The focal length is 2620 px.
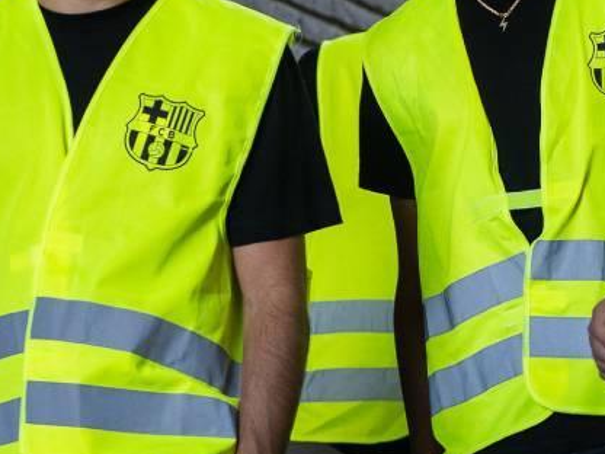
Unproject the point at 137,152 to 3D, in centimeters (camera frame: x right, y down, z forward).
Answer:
(-26, -12, 424)

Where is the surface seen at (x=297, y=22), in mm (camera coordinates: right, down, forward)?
(-17, -646, 8282)

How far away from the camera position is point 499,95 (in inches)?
189

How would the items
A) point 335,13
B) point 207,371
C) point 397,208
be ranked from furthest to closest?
point 335,13, point 397,208, point 207,371

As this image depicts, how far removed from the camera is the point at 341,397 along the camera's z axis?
18.3ft

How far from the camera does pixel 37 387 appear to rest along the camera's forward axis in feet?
13.6

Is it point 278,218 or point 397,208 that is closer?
point 278,218

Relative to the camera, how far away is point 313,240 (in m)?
5.69

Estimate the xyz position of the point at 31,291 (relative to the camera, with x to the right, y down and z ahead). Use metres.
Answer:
(-0.43, 0.10, 4.19)

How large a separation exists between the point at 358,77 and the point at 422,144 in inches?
31.9

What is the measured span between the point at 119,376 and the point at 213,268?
9.4 inches

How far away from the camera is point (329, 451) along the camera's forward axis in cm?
558

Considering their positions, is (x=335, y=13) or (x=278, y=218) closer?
(x=278, y=218)

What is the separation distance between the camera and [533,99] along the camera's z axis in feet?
15.6

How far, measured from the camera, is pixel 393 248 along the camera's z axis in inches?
222

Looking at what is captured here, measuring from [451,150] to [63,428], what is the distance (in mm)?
1055

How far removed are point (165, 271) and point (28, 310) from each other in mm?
223

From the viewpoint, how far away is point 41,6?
4460 millimetres

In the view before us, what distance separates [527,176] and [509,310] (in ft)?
0.81

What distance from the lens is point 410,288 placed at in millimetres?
5039

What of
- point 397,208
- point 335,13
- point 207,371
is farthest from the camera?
point 335,13

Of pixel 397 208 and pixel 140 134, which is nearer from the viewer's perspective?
pixel 140 134

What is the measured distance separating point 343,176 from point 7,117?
1496 mm
